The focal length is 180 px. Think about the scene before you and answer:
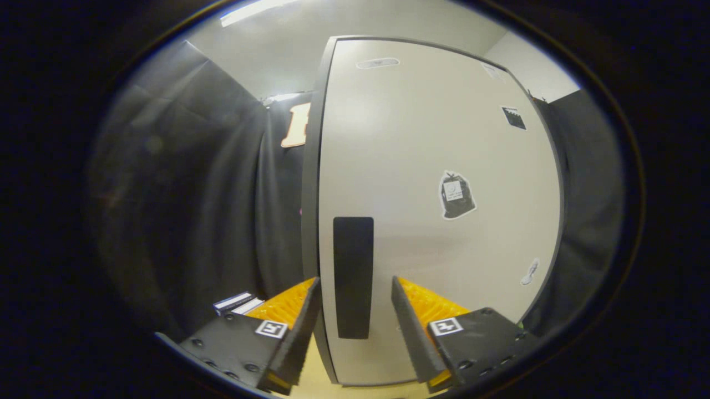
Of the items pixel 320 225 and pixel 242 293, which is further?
pixel 242 293

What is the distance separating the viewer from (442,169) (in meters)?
0.169

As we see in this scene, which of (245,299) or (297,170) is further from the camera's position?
(297,170)

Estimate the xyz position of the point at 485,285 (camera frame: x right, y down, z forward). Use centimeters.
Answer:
(15.1, 10.9, 16.0)

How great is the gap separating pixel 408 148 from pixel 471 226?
4.52 inches

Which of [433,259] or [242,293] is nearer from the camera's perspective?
[433,259]

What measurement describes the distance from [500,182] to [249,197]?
0.886 metres

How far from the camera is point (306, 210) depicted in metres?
0.177

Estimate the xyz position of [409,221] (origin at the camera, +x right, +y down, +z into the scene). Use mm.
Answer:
(47, 17, 169)

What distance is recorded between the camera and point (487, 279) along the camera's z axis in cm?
16.0

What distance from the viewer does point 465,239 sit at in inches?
6.50

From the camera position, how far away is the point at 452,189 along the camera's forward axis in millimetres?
168

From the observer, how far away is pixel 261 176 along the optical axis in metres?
0.789

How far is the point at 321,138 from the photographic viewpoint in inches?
6.94

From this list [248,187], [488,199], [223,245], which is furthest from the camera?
[248,187]

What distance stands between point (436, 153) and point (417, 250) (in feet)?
0.379

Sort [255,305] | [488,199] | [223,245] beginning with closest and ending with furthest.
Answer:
[488,199] → [255,305] → [223,245]

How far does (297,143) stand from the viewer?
79.9 centimetres

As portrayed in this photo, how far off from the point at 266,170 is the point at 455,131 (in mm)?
852

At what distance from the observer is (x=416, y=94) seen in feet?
0.570

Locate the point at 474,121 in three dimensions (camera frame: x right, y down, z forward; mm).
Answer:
(142, -122, 169)

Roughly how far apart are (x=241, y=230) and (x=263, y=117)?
0.716m

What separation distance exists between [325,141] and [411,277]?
183 millimetres
